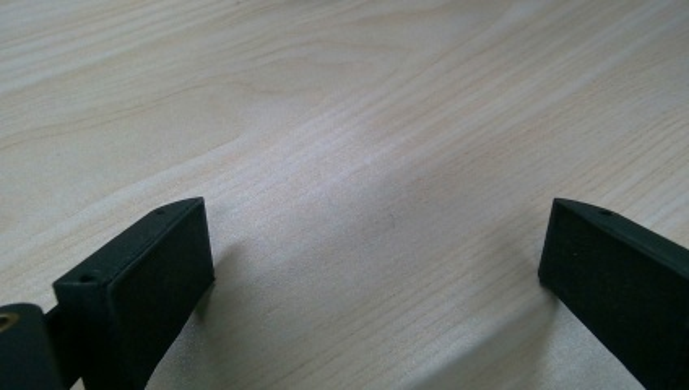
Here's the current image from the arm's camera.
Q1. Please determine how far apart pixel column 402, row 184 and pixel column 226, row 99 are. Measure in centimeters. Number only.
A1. 7.9

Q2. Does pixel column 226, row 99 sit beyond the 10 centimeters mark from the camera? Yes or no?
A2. Yes

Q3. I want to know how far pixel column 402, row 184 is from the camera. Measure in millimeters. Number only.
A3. 126

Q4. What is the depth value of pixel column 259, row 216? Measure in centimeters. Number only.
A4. 12.1

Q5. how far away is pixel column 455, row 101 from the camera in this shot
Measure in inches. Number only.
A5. 5.6

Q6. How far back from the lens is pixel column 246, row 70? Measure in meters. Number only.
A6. 0.151

